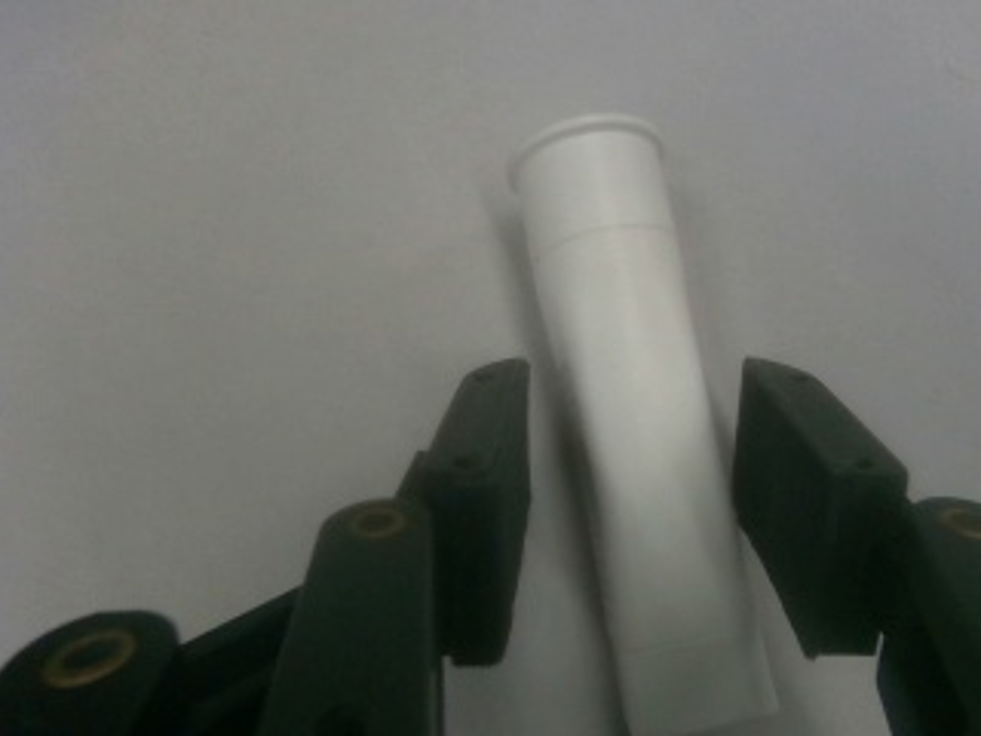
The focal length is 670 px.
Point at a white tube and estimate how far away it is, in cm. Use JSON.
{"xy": [587, 167], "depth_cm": 9.8}
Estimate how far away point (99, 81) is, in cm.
13.1
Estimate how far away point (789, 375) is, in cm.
8.6
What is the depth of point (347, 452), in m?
0.115
